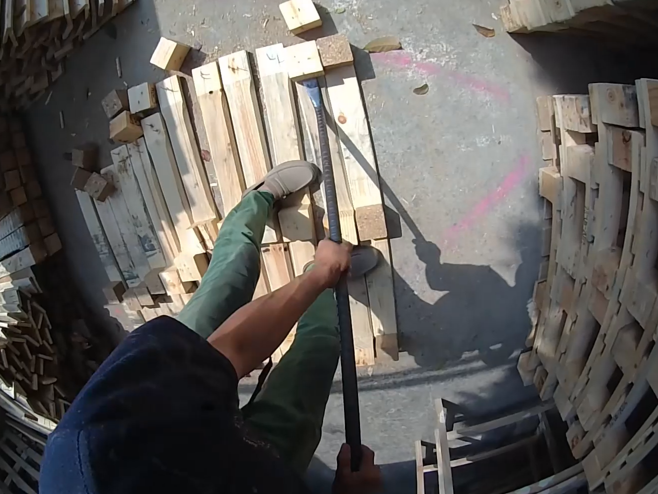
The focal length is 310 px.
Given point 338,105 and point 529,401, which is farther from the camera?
point 529,401

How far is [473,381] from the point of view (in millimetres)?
1454

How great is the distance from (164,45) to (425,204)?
1.062 meters

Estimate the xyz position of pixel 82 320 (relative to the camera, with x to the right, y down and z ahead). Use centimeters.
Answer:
(-141.3, 45.5, 132.1)

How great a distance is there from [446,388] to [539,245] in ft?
2.962

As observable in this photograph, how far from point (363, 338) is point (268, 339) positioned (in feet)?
2.918

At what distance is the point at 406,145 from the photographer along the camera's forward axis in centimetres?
95.4

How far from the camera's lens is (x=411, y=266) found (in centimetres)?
112.2

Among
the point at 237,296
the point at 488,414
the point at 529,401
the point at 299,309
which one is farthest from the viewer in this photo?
the point at 488,414

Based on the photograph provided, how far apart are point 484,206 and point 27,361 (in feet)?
7.764

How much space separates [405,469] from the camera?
1990 millimetres

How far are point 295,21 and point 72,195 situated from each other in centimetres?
131.6

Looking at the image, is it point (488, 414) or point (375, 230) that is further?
point (488, 414)

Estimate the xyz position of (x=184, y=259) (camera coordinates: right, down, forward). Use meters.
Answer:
(-0.562, 0.052, 1.108)

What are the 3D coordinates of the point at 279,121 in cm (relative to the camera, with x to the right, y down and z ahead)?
(-15.7, -41.1, 94.0)

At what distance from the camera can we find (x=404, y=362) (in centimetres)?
136.2

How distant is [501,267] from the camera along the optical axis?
1.102 meters

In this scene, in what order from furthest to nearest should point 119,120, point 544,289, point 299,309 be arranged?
point 544,289
point 119,120
point 299,309

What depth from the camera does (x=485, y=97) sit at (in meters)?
0.861

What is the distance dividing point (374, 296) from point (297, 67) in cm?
84.8

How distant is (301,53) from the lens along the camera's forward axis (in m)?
0.774

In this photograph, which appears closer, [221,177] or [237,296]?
[237,296]

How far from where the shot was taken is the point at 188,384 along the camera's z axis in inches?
7.65
